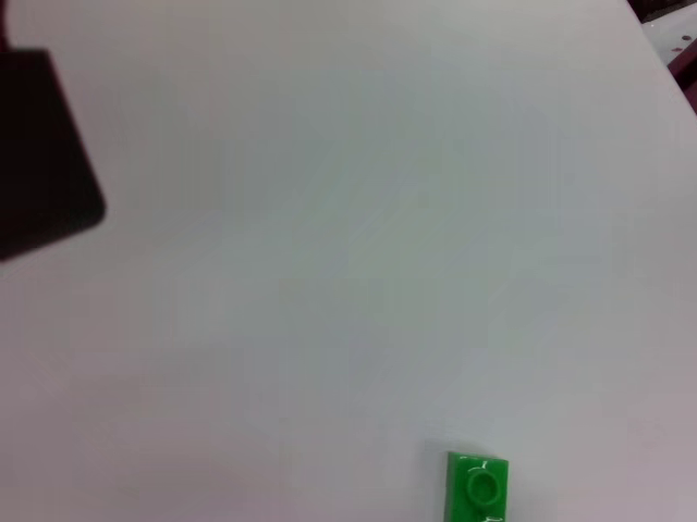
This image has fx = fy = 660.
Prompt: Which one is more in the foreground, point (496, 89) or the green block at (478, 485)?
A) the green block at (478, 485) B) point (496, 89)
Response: A) the green block at (478, 485)

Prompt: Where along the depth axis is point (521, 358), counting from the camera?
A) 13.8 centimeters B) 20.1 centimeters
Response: B) 20.1 centimeters

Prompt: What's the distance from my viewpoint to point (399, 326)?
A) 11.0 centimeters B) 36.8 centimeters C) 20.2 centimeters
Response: C) 20.2 centimeters

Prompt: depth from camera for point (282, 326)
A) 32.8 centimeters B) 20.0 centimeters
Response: B) 20.0 centimeters

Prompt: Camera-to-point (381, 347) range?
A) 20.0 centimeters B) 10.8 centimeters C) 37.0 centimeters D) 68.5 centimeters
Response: A) 20.0 centimeters

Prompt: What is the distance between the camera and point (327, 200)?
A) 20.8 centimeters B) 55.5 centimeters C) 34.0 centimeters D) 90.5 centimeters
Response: A) 20.8 centimeters

